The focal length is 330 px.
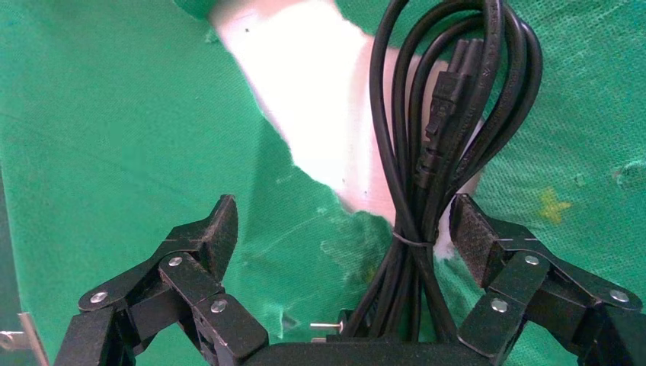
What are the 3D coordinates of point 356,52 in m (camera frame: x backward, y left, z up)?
(-0.151, -0.015, 0.062)

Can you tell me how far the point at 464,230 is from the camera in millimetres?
141

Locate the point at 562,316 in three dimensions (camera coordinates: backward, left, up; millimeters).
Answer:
(-96, -70, -38)

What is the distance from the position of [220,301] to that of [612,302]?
0.343 ft

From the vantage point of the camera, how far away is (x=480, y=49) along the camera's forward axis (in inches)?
4.51

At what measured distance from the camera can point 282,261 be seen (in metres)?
0.205

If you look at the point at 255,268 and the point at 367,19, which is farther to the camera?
the point at 255,268

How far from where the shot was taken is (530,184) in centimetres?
14.6

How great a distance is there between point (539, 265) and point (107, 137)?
0.846 ft

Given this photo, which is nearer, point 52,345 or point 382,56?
point 382,56

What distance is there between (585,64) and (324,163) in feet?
0.385

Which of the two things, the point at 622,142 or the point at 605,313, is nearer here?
the point at 605,313

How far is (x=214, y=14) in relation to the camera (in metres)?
0.168

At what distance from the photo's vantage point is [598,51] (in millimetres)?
125

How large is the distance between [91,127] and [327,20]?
0.612 ft

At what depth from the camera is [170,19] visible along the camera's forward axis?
0.587 feet

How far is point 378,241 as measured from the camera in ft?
0.563
